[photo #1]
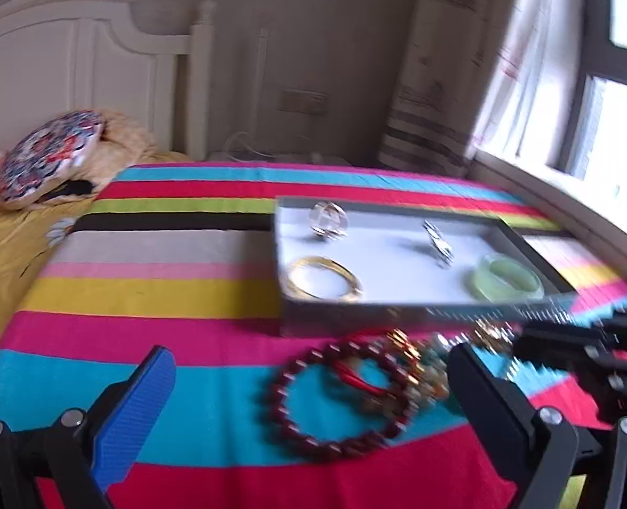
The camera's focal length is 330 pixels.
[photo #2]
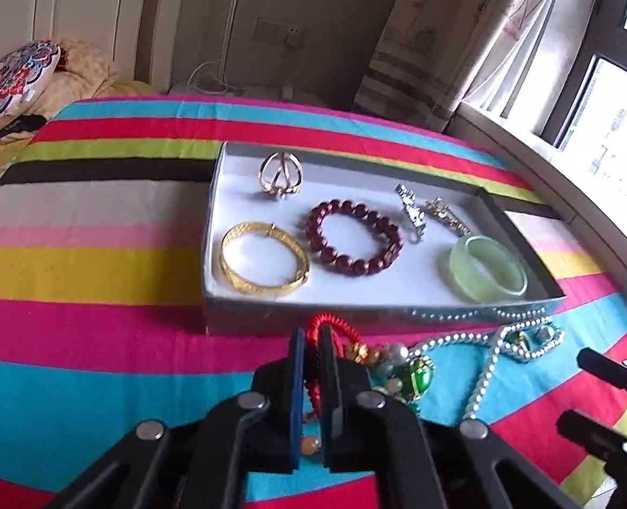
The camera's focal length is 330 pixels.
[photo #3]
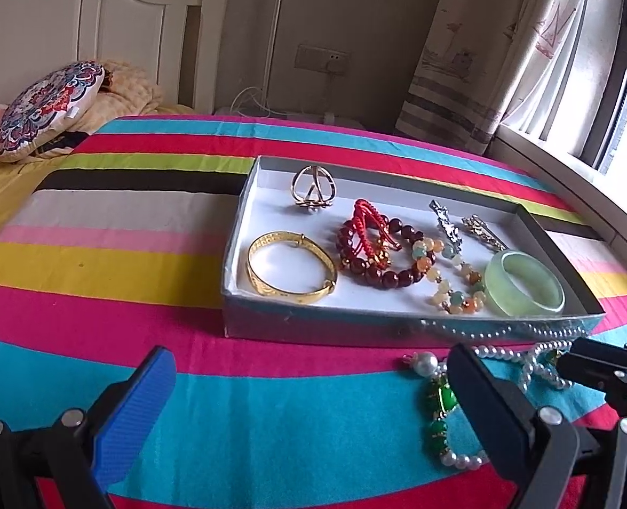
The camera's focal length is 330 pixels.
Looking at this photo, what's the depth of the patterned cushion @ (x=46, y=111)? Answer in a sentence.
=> The depth is 51.9 centimeters.
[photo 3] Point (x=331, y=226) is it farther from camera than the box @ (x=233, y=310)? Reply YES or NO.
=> YES
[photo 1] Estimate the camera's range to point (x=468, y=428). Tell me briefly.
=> Approximately 16.3 centimeters.
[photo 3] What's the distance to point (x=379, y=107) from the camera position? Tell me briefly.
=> Roughly 112.7 centimeters from the viewpoint.
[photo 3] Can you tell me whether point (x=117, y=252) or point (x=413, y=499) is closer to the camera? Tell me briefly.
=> Closer: point (x=413, y=499)
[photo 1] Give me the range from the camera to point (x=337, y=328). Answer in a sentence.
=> That's 21.5 centimeters.
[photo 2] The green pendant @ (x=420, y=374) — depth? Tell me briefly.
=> About 16.9 centimeters from the camera.
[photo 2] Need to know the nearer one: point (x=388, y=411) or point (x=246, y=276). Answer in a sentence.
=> That's point (x=388, y=411).
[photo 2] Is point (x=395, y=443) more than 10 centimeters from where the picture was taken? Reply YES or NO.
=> NO
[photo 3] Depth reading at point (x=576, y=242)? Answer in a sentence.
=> It's about 36.7 centimeters away.
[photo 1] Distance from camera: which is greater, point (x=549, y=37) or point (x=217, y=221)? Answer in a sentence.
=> Point (x=549, y=37) is more distant.
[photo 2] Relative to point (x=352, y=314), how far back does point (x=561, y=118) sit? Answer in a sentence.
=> The gap is 59.8 centimeters.
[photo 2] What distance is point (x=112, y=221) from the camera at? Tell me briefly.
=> Maybe 20.8 centimeters.
